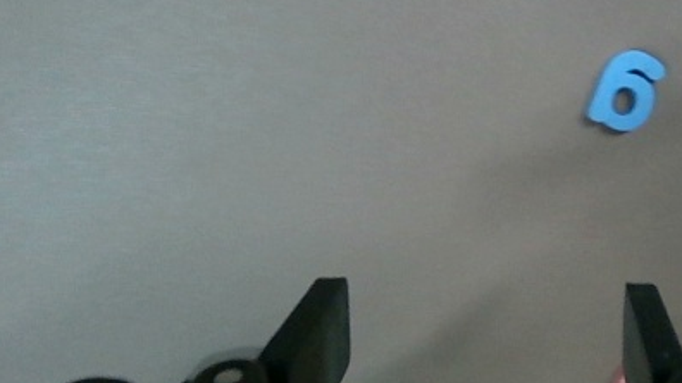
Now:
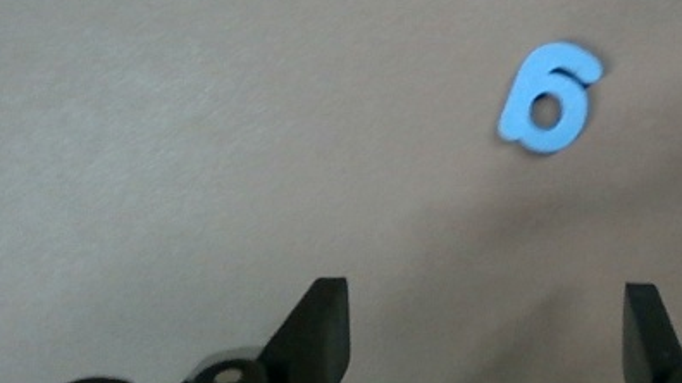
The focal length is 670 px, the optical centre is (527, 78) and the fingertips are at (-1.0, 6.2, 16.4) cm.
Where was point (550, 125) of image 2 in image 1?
[626, 111]
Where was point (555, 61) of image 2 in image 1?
[633, 63]
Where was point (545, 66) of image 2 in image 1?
[625, 67]
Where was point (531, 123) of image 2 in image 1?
[613, 109]
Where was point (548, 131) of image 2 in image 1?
[624, 116]
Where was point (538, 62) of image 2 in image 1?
[620, 65]
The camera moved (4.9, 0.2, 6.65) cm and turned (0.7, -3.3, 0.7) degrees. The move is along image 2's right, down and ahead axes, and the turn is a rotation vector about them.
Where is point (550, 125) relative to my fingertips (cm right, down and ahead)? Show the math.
Match in image 1: (626, 111)
Lens distortion: small
Without the rotation = (626, 111) rotated by (-0.7, 3.3, -0.7) degrees = (666, 118)
Shift in x = 666 - 550 = 116 px
Pixels from centre = 666 - 527 = 139 px
Depth = (focal length · move right - pixels from centre · move ahead) / shift = (670 · 4.9 - 139 · 6.65) / 116 = (3283 - 924.35) / 116 = 2358.65 / 116 = 20.3 cm
Right of the camera = (x - centre x) · depth / focal length = (550 - 527) · 20.3 / 670 = 0.7 cm
Down from the camera = (y - centre y) · depth / focal length = (125 - 78) · 20.3 / 670 = 1.4 cm
Offset = (right, down, depth) - fingertips = (0.7, 1.4, 20.3) - (-1.0, 6.2, 16.4) = (1.7, -4.8, 3.9) cm
Would the fingertips close on that exact spot? no
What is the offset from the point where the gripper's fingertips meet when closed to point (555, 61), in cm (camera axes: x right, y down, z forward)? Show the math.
Match in image 1: (633, 63)
Lens distortion: small
Without the rotation = (633, 63) rotated by (-0.7, 3.3, -0.7) degrees = (673, 70)
Shift in x = 673 - 555 = 118 px
Pixels from centre = 673 - 527 = 146 px
Depth = (focal length · move right - pixels from centre · move ahead) / shift = (670 · 4.9 - 146 · 6.65) / 118 = (3283 - 970.9) / 118 = 2312.1 / 118 = 19.6 cm
Right of the camera = (x - centre x) · depth / focal length = (555 - 527) · 19.6 / 670 = 0.8 cm
Down from the camera = (y - centre y) · depth / focal length = (61 - 78) · 19.6 / 670 = -0.5 cm
Offset = (right, down, depth) - fingertips = (0.8, -0.5, 19.6) - (-1.0, 6.2, 16.4) = (1.8, -6.7, 3.2) cm
Would the fingertips close on that exact spot? no
